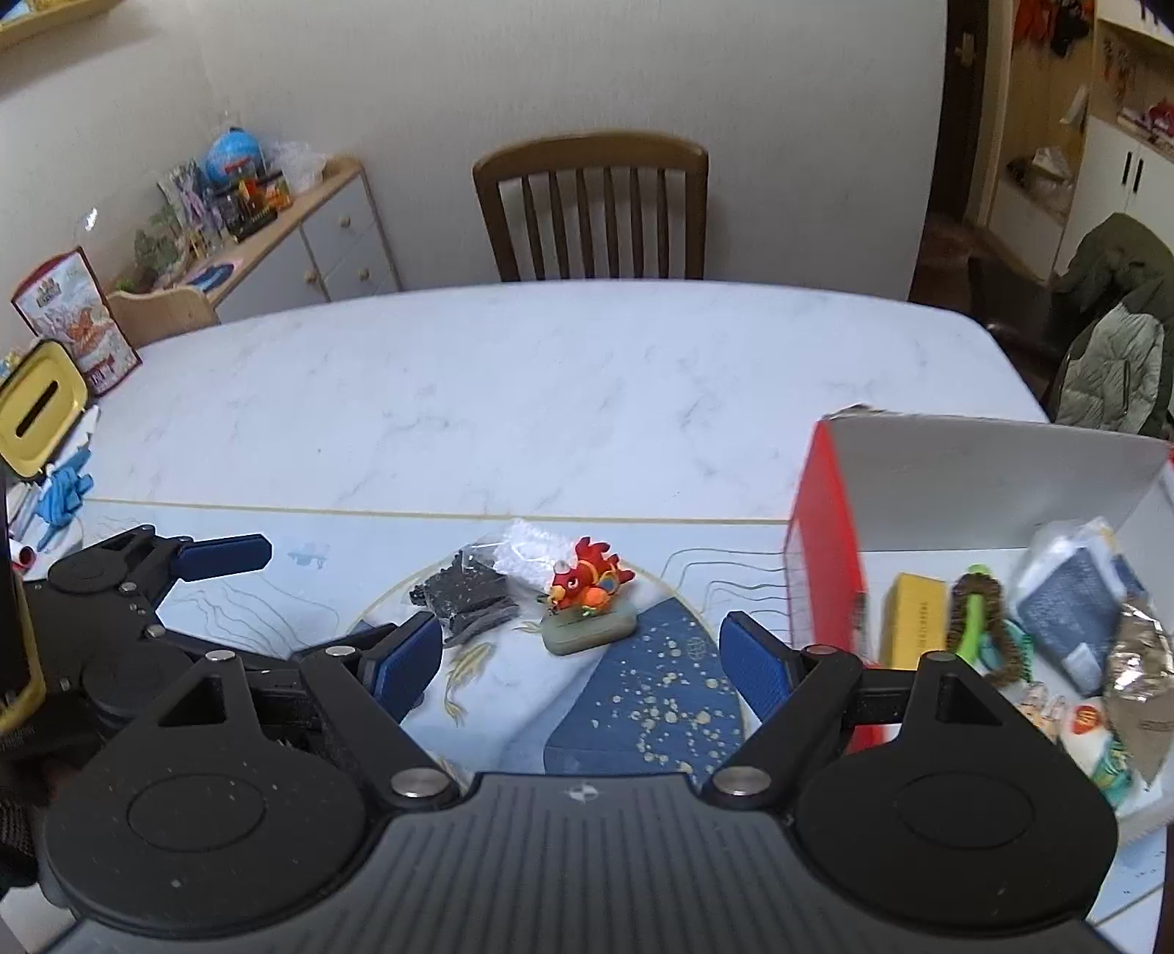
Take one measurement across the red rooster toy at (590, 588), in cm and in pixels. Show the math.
True span ≈ 3.1 cm
Opposite edges: (566, 563), (607, 606)
Span in the image = √((607 − 566)² + (606 − 563)²) = 59 px
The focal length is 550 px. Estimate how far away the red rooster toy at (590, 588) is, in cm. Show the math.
Distance = focal length × true span / span in the image = 550 × 3.1 / 59 = 28.9 cm
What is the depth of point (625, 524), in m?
0.344
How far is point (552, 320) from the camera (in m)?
0.500
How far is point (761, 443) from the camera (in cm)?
37.4
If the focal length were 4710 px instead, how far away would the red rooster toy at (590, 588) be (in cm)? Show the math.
Distance = focal length × true span / span in the image = 4710 × 3.1 / 59 = 247.5 cm
